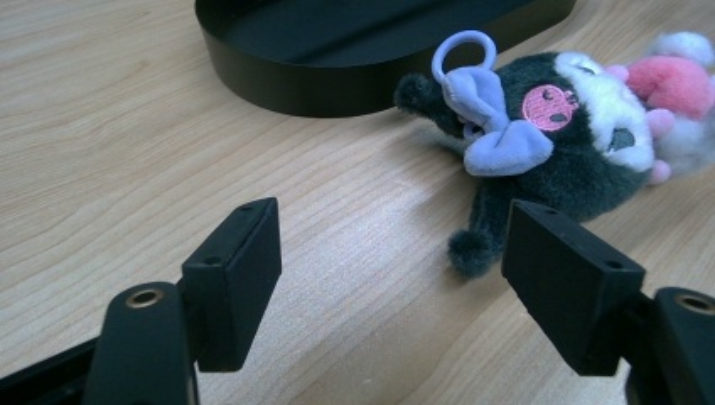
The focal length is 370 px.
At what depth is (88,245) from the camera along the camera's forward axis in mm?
147

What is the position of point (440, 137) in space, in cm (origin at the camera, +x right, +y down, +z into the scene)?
(4.3, -3.3, 18.8)

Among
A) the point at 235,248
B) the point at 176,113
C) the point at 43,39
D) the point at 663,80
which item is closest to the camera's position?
the point at 235,248

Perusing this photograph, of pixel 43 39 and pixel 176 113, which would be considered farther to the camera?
pixel 43 39

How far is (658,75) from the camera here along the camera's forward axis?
0.138 meters

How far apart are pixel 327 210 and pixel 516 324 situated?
0.282 feet

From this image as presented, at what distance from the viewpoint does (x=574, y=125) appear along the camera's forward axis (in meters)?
0.128

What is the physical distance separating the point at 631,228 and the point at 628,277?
116 millimetres

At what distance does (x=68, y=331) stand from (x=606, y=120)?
0.202 m

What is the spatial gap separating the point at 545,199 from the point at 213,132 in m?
0.156

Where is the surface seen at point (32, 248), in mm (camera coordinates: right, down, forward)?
(-130, 18, 146)

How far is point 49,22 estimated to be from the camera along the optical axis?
9.90 inches

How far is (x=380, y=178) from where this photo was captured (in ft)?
0.560

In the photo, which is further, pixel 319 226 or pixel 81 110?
pixel 81 110

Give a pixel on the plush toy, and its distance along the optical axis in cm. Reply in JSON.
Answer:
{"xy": [547, 137], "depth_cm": 13.0}

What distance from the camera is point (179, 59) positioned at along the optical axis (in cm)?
22.6

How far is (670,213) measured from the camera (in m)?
0.161

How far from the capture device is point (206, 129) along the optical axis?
18.9cm
